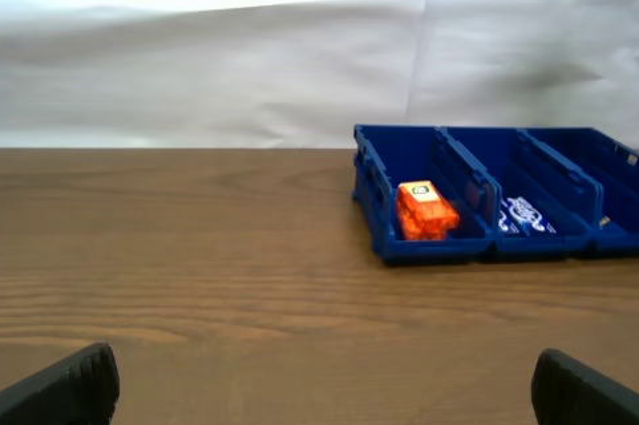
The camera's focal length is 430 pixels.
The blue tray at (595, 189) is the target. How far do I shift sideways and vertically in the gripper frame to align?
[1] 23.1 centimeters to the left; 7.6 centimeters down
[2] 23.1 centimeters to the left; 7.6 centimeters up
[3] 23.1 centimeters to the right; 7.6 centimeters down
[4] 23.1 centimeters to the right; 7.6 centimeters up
3

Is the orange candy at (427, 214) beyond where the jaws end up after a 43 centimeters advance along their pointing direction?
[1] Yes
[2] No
2

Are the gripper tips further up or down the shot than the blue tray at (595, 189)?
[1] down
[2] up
1

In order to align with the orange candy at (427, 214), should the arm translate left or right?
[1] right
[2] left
1

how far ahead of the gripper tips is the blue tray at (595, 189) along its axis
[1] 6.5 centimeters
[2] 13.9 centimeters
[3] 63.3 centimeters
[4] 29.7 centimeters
4

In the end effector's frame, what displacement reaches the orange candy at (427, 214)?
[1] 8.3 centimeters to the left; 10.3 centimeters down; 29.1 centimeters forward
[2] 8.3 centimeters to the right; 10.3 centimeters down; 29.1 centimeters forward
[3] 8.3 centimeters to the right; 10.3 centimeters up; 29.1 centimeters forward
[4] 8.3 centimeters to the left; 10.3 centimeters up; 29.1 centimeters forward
2

